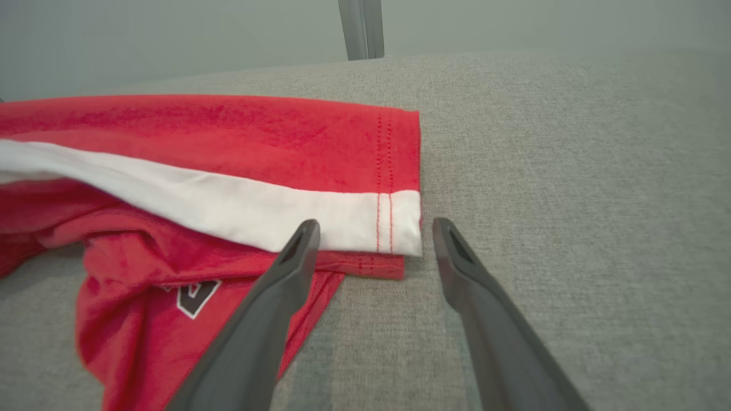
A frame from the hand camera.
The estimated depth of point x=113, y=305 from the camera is 10.2 cm.
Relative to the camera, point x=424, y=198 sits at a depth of 14.1 cm.
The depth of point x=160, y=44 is 55.8 cm.
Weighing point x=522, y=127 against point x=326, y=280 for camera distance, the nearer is point x=326, y=280.
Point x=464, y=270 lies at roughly 8.0 cm from the camera.
